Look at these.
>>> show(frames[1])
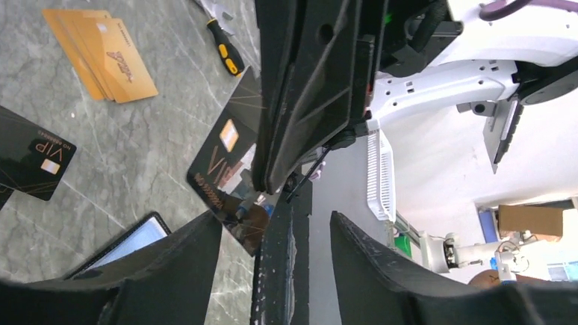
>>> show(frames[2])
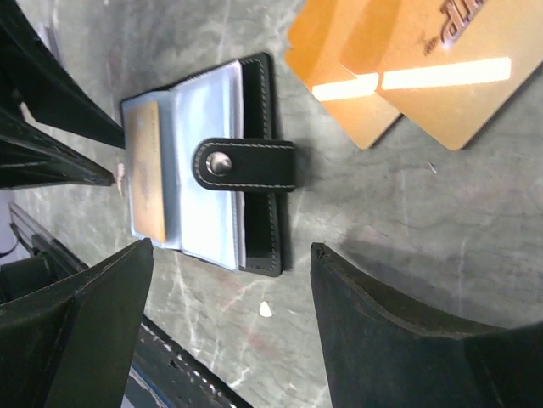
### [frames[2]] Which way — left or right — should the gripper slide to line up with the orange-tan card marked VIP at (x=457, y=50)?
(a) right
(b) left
(a)

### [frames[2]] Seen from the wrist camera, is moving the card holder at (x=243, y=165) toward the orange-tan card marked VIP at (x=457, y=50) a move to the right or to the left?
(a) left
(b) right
(b)

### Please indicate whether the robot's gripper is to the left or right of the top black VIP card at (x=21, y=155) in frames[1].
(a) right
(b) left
(a)

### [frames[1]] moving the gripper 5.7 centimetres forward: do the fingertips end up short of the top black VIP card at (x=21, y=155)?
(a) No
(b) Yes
(b)

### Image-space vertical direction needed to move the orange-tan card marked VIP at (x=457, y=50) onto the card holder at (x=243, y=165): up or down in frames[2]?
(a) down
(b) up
(a)

